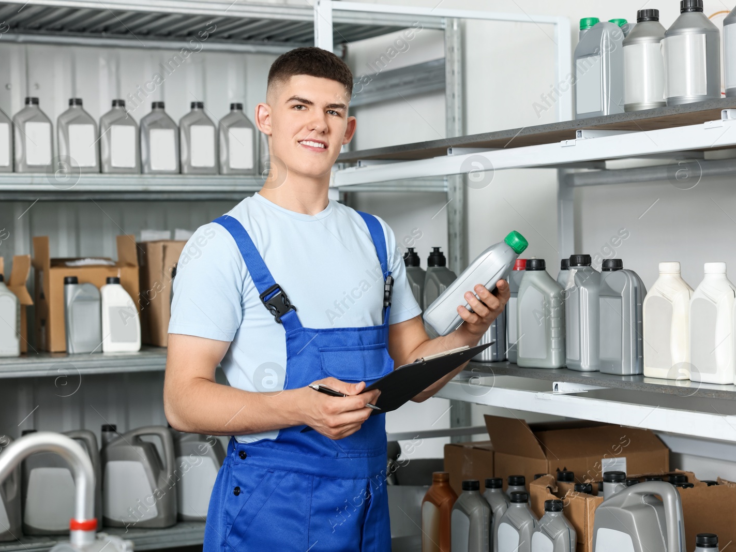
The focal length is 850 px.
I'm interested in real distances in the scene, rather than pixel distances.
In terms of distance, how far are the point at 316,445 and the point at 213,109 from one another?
2.12 m

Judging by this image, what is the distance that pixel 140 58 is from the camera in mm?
3276

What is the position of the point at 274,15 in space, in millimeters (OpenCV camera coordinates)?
(-307, -853, 2776)

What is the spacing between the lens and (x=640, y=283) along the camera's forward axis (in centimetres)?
173

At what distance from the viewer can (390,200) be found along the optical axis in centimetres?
337

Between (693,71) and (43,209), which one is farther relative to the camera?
(43,209)

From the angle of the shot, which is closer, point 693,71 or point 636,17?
point 693,71

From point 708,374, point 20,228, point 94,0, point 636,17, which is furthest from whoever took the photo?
point 20,228

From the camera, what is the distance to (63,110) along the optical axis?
318cm

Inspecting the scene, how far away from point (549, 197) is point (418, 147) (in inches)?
26.5

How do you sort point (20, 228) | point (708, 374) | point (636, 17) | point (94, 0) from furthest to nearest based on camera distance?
point (20, 228), point (94, 0), point (636, 17), point (708, 374)

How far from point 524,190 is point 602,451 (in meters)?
0.93

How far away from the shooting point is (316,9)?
2.33 metres

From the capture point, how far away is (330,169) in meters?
1.74

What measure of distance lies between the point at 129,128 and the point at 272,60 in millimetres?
860

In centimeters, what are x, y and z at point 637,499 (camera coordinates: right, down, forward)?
(51, 42, 160)

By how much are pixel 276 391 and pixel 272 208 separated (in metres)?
0.38

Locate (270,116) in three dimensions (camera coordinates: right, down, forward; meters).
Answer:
(-0.20, -0.33, 1.75)

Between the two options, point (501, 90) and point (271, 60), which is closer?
point (501, 90)

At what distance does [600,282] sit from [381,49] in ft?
6.08

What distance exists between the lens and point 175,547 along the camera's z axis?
10.3 feet

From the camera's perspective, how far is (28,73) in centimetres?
312

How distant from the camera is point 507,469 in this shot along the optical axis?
2146mm
